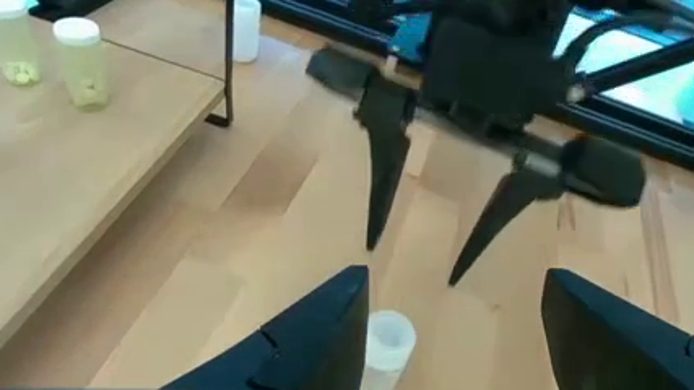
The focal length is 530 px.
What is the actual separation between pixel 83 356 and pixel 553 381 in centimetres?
31.1

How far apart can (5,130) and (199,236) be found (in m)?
0.14

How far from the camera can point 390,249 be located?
43.0cm

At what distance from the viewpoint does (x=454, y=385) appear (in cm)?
35.3

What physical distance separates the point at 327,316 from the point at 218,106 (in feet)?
1.45

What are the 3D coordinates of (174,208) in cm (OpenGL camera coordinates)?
(-13.0, -1.1, -42.2)

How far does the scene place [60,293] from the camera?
14.04 inches

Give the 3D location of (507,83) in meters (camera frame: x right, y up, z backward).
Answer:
(0.070, 0.048, -0.221)

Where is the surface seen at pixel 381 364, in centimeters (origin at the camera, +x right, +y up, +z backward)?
(2.0, -9.9, -30.4)

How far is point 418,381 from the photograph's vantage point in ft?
1.15

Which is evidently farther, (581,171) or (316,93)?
(316,93)

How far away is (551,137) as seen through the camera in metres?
0.60

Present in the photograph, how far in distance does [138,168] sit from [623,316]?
36.0 cm

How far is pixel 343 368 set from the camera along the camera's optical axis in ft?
0.27

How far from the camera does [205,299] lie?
37.0cm

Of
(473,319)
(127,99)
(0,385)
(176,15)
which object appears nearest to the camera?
(0,385)

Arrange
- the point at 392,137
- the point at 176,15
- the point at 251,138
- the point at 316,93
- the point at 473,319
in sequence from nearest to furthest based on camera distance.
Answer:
the point at 392,137 → the point at 473,319 → the point at 251,138 → the point at 316,93 → the point at 176,15

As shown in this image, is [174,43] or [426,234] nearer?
[426,234]

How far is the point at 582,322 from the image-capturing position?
83mm

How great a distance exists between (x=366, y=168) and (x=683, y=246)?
337mm

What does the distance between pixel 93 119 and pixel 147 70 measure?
0.235 ft

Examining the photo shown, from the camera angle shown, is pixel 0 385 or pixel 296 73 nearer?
pixel 0 385

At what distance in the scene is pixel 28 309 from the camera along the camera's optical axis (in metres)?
0.30
